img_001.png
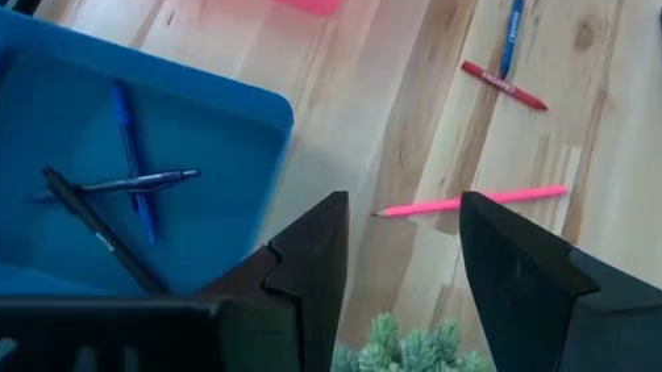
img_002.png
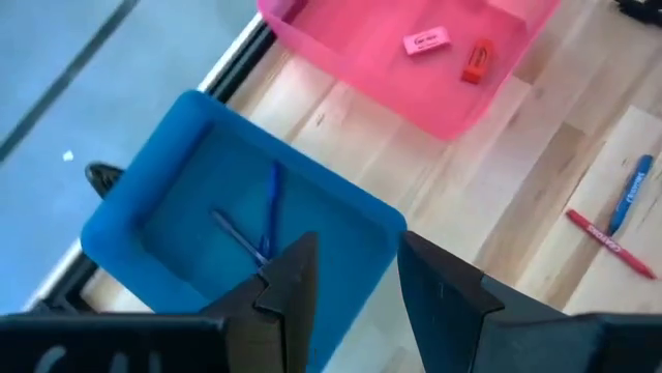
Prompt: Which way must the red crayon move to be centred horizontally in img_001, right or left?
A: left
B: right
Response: A: left

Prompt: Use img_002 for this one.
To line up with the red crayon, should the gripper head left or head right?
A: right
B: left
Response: A: right

